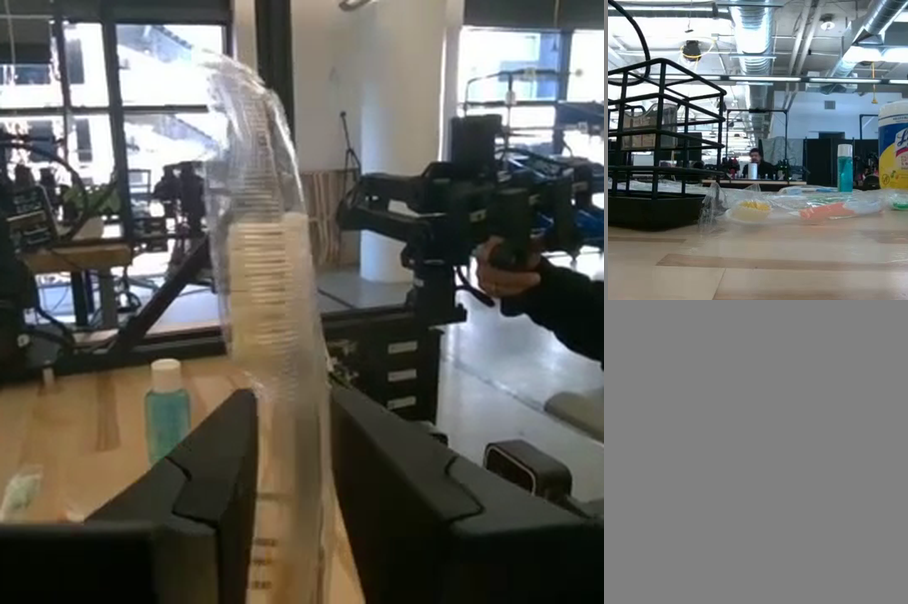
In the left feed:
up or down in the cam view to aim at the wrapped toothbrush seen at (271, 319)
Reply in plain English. Should be up.
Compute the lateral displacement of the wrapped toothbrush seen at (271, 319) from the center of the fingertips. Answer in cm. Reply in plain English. About 0.6 centimeters to the left, I think.
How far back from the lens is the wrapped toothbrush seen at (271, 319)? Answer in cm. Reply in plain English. Looks like 10.7 centimeters.
